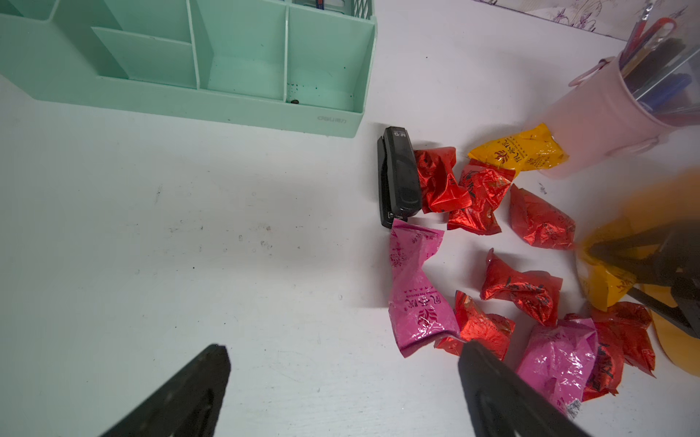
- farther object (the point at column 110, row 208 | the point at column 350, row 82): the point at column 350, row 82
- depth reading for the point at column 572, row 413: 0.21 m
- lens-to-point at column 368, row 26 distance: 0.23 m
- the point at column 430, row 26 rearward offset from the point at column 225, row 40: 0.14 m
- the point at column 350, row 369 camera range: 0.23 m
